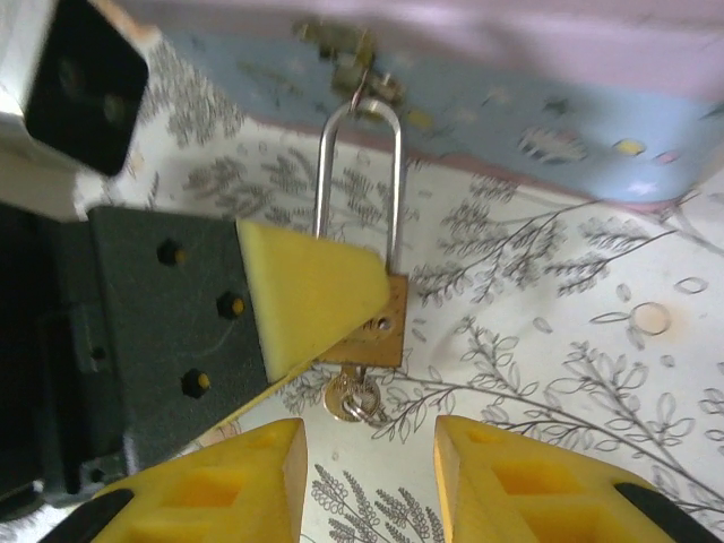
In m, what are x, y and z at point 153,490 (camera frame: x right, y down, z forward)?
(-0.032, 0.033, 0.066)

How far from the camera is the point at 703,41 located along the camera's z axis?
66 millimetres

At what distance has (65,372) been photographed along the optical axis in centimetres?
9.7

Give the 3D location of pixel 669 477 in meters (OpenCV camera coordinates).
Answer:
(0.077, 0.052, 0.111)

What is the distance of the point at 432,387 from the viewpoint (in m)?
0.137

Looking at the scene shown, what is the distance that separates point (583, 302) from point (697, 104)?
0.063 m

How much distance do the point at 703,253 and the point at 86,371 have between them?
159mm

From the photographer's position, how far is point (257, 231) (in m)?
0.094

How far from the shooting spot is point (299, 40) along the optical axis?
0.361ft

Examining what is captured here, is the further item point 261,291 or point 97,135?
point 97,135

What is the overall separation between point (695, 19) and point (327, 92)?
0.093 meters

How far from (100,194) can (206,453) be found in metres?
0.189

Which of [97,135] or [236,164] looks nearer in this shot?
[97,135]

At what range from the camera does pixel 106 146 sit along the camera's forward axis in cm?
13.3

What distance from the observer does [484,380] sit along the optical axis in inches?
5.21

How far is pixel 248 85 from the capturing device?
0.486 ft

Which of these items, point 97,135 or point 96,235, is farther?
point 97,135
